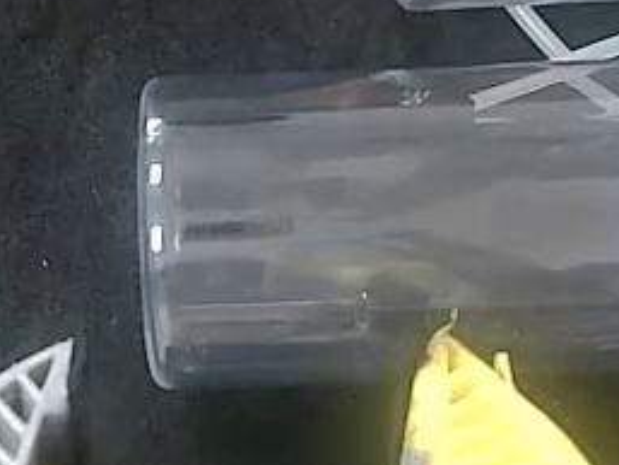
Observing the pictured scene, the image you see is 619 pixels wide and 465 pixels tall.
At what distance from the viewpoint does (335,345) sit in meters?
0.145

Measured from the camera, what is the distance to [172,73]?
183mm

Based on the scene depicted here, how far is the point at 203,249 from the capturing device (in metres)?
0.140

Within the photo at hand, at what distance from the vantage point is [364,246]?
5.58 inches

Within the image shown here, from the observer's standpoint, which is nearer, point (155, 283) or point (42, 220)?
point (155, 283)

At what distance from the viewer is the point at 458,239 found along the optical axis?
143mm

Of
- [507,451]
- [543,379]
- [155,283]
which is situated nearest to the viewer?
[507,451]

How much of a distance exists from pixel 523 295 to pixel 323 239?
0.087 ft

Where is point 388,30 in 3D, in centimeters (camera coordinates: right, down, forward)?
(1.3, -3.4, 18.6)

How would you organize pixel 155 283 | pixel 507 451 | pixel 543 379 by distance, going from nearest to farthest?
pixel 507 451, pixel 155 283, pixel 543 379

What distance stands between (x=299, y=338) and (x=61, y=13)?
0.257 ft

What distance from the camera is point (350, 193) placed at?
0.143 metres

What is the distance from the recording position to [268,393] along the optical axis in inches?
6.66

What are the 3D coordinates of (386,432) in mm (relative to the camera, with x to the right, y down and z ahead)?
(12, 30, 168)

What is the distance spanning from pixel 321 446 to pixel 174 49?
70mm

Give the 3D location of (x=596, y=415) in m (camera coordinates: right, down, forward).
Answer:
(0.043, 0.027, 0.170)

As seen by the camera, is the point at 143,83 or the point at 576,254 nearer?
the point at 576,254

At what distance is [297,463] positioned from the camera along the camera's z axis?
0.546ft

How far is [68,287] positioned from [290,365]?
4.5 centimetres

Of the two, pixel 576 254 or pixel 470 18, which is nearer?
pixel 576 254

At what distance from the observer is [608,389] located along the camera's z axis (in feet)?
0.562

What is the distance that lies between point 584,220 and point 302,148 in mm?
37
